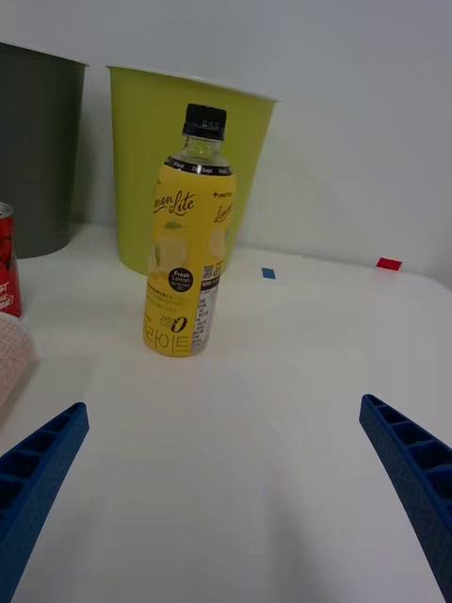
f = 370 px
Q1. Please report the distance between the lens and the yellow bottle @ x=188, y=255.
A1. 11.3 in

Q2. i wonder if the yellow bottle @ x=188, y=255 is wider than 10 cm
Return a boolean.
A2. false

